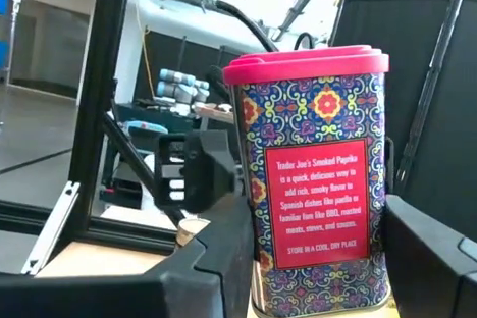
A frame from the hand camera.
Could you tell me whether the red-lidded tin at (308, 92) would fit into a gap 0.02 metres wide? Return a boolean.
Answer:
false
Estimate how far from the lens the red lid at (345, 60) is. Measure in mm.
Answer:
88 millimetres.
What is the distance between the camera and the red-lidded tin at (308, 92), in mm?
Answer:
The depth is 90 millimetres.
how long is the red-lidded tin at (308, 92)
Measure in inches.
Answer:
Roughly 3 inches at its longest.
